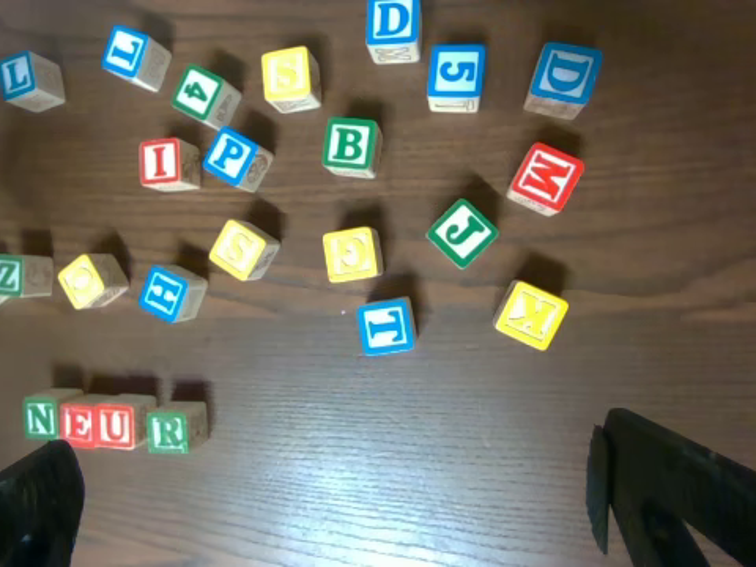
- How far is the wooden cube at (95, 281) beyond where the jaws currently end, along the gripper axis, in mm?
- 251 mm more.
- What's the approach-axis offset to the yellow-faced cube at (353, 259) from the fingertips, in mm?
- It's 215 mm.
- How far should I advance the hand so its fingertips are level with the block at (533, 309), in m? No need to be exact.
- About 0.18 m, forward only.
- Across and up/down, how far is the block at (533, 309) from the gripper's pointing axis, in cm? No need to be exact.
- The in-plane displacement from the gripper axis to the block at (533, 309) amounts to 12 cm to the right and 6 cm down.
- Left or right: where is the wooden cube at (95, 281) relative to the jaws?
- Going by the photo, left.
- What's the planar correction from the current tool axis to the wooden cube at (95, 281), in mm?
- The alignment correction needed for the wooden cube at (95, 281) in the gripper's own frame is 161 mm to the left and 77 mm down.
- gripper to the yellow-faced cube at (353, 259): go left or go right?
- Right, no doubt.
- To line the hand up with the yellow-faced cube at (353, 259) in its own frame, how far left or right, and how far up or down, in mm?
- It's 17 mm to the right and 45 mm down.
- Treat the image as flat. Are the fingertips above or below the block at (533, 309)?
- The fingertips appear below the block at (533, 309) in the image.
